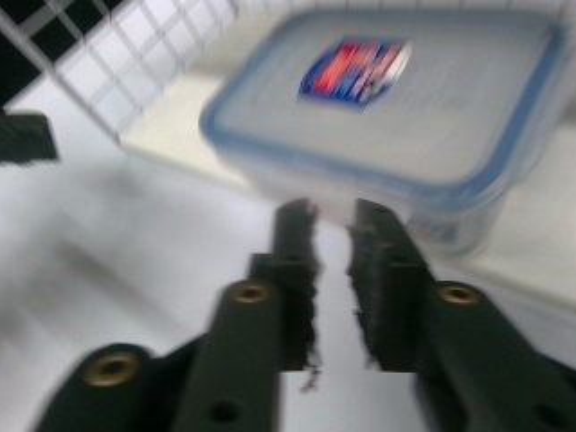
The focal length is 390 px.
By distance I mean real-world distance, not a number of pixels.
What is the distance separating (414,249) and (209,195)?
17.3 centimetres

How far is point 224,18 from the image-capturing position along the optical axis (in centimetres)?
33.5

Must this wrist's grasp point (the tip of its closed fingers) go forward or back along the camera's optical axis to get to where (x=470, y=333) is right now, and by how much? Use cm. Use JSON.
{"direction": "back", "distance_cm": 5.1}

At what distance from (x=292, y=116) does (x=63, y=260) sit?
0.609ft

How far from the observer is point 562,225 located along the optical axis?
141mm

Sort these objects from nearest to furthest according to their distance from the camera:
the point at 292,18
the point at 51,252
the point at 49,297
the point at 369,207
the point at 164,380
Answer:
the point at 164,380 < the point at 369,207 < the point at 292,18 < the point at 49,297 < the point at 51,252

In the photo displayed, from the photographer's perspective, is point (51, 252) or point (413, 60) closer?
point (413, 60)

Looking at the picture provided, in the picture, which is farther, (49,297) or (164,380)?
(49,297)

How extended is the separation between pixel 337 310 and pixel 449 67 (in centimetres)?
10.4

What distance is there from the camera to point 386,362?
81 millimetres

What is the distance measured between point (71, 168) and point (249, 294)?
29.1 centimetres

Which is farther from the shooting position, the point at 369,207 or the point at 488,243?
the point at 488,243

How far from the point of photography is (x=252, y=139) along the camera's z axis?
0.15m

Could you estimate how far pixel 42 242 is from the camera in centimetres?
26.8

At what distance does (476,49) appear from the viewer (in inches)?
5.32

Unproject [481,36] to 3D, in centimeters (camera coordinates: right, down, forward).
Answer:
(6.9, -6.4, 13.7)

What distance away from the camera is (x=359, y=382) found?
0.487ft

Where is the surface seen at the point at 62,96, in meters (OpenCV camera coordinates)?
(-0.229, -0.122, 0.397)

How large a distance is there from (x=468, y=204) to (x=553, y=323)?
2.54 inches

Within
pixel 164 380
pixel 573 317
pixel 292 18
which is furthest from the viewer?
pixel 292 18

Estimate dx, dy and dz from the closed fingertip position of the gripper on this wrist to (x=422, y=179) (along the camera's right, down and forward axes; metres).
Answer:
(0.030, -0.017, 0.005)

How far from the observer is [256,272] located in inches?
3.28

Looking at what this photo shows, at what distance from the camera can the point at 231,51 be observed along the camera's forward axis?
0.30 m

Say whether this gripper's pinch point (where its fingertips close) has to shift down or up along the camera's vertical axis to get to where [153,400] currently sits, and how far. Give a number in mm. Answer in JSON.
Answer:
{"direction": "down", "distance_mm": 21}

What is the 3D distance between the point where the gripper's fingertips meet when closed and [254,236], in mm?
99

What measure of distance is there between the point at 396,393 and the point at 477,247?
0.204 feet

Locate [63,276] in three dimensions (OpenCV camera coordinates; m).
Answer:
(-0.137, 0.037, 0.241)
